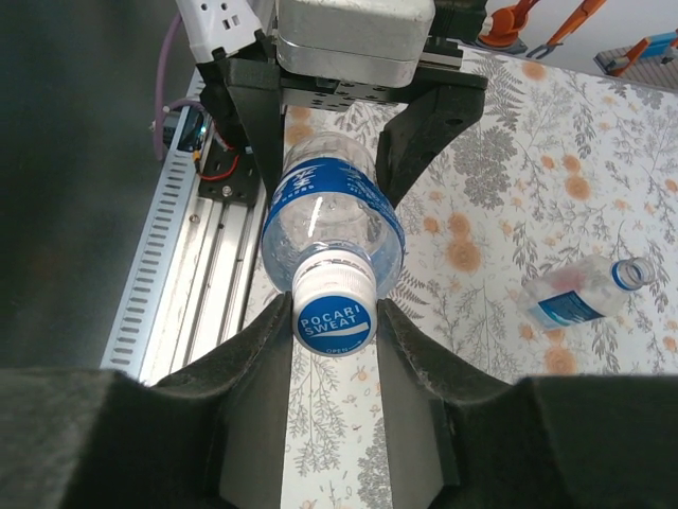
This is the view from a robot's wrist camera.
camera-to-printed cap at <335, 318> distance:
136 millimetres
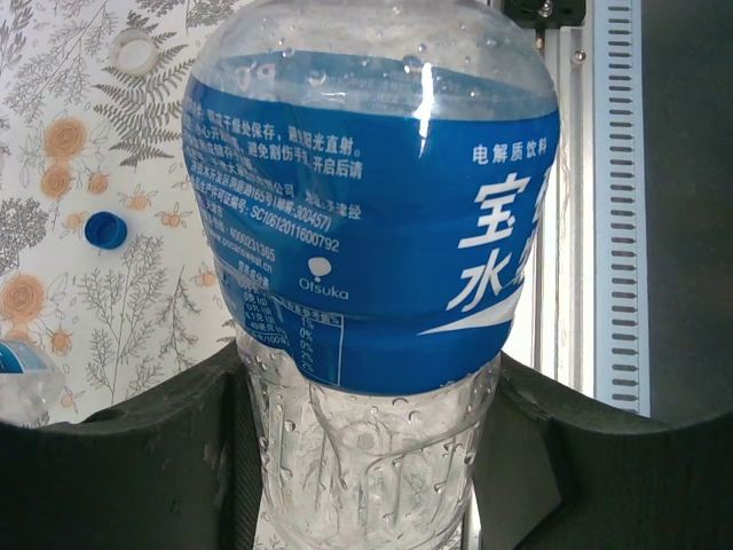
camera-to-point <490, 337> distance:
77 millimetres
